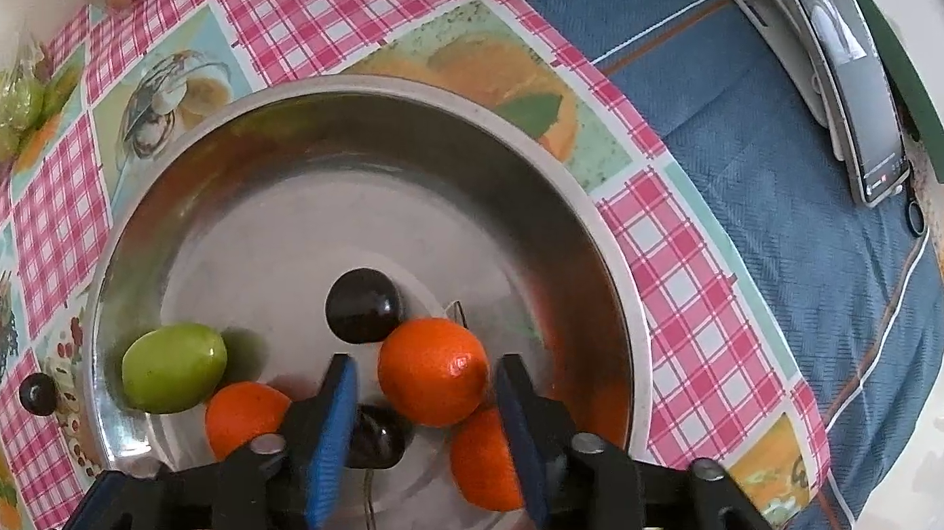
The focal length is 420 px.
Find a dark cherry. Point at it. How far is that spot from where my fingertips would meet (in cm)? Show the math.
Where the fingertips would meet: pixel (426, 372), depth ≈ 12.9 cm
Dark cherry: pixel (362, 299), depth ≈ 13.9 cm
Forward = object depth - fingertip depth = 13.9 - 12.9 = 1.0 cm
Right of the fingertips ≈ -2.1 cm
Down from the fingertips ≈ -2.2 cm
Total distance = √(forward² + right² + down²) = √(1.0² + (-2.1)² + (-2.2)²) = 3.2 cm
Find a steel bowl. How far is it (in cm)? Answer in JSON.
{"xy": [313, 180], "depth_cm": 16.9}
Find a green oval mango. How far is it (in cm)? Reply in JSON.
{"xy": [174, 367], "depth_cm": 13.7}
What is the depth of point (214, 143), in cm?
15.4
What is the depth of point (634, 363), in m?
0.11
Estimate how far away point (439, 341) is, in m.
0.12
